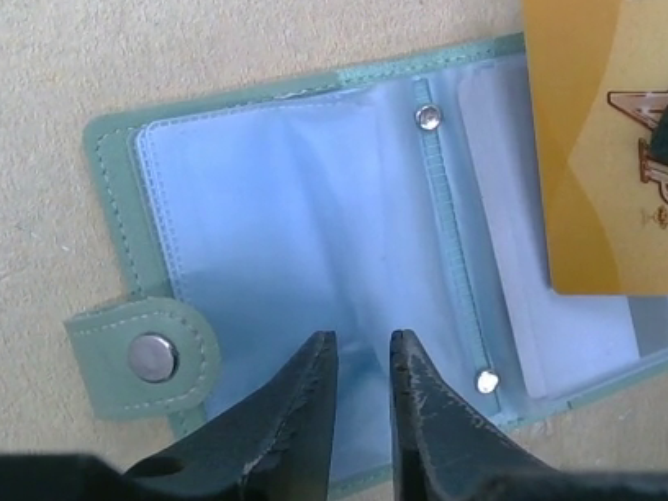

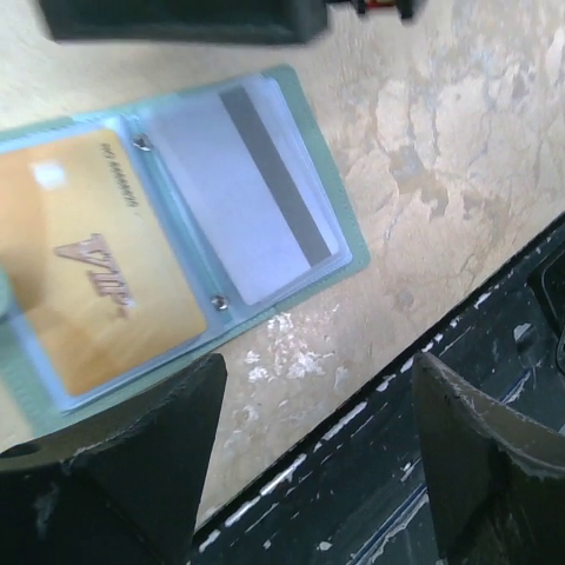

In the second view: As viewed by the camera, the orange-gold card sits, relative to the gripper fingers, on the left.
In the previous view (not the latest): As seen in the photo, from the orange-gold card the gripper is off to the left.
